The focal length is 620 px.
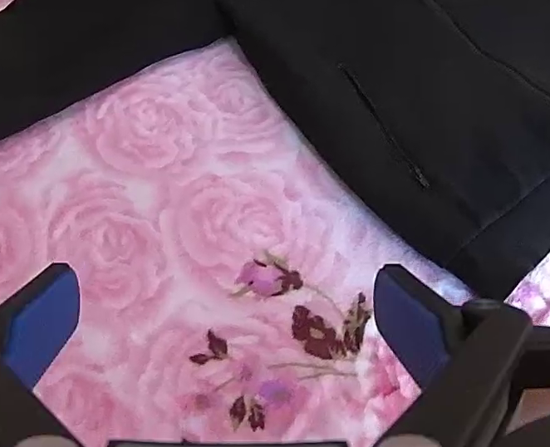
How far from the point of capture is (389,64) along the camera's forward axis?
1.993 feet

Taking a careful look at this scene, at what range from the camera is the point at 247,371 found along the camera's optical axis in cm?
45.0

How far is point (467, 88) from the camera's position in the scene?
60.4 centimetres

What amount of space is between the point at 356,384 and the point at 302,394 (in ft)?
0.137

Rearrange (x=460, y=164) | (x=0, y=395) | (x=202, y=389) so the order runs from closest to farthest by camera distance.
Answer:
(x=0, y=395)
(x=202, y=389)
(x=460, y=164)

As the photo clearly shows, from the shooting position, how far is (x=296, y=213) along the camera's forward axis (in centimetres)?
52.3

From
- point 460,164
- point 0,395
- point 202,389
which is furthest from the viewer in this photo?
point 460,164

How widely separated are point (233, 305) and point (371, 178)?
0.166 meters

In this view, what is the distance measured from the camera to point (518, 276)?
50.6cm

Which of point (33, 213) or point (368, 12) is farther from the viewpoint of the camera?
point (368, 12)

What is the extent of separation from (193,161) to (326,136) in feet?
0.397

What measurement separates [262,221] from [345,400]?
6.34 inches

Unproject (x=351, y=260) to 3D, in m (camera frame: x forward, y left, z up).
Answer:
(0.506, -0.062, -0.030)

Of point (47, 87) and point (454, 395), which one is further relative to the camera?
point (47, 87)

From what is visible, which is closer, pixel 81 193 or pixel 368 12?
pixel 81 193

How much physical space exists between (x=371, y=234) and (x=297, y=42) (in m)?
0.210

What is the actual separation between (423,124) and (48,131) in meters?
0.347

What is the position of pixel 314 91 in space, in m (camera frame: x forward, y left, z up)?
(0.572, -0.037, 0.122)

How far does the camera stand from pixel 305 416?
17.28 inches

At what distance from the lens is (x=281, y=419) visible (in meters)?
0.436

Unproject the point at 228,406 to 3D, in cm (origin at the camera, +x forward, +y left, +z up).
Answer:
(43.5, 3.2, -13.2)

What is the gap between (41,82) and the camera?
0.545 meters

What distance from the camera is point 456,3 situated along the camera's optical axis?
0.668 meters
